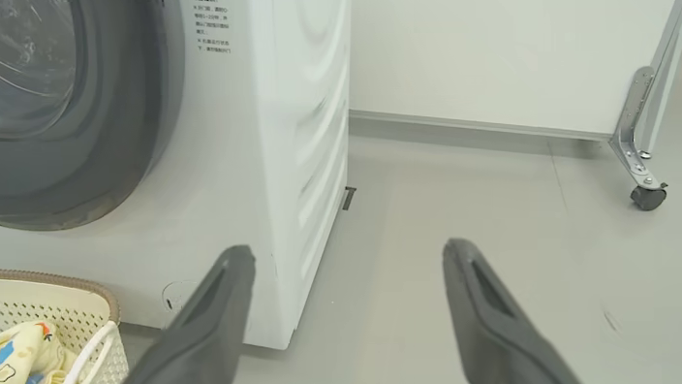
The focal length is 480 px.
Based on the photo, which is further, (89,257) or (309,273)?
(309,273)

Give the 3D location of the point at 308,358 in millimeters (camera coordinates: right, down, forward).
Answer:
(-43, 223, 649)

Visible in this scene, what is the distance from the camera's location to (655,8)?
34.68 inches

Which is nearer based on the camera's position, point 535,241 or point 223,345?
point 223,345

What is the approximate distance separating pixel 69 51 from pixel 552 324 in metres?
0.695

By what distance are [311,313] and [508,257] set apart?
1.144 feet

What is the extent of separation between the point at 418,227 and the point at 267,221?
1.438 ft

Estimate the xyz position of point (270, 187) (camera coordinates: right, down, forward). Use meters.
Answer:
(-0.068, -0.004, 0.477)

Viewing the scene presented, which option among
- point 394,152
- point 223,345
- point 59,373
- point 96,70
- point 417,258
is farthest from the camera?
point 394,152

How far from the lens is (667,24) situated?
2.955ft

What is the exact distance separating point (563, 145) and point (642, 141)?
16.3 centimetres

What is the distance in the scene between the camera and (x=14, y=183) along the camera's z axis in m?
0.495

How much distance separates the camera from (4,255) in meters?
0.625

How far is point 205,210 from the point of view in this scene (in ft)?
1.659

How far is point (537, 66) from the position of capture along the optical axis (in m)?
0.974

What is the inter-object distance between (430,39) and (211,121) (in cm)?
66.3

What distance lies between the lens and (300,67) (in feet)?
1.685

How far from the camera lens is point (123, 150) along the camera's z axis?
43.2 cm

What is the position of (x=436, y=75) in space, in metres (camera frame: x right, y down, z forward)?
(0.202, -0.246, 1.019)

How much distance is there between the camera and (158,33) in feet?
1.212

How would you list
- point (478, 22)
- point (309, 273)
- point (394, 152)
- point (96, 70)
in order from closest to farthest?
point (96, 70) → point (309, 273) → point (478, 22) → point (394, 152)

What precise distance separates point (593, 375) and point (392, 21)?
0.716 m

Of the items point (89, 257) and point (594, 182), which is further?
point (594, 182)
